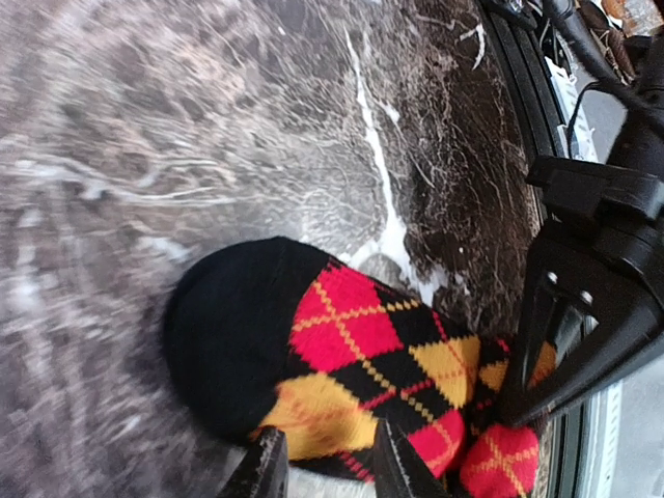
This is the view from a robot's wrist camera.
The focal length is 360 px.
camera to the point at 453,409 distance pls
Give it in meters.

That's 0.127 m.

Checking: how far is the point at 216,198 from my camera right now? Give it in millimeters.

Somewhere near 112 mm.

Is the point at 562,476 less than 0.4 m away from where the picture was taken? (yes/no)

yes

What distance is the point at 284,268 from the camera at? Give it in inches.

Close to 4.3 in.

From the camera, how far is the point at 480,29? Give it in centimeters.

I'd say 19.9 cm.

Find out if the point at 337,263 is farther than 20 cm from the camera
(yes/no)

no

